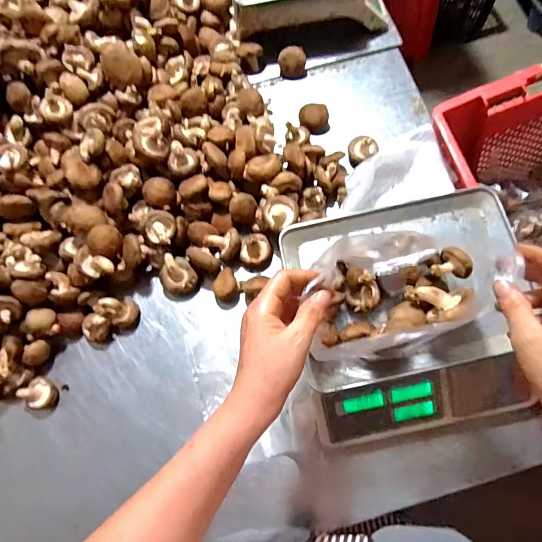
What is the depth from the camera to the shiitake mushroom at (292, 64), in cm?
81.9
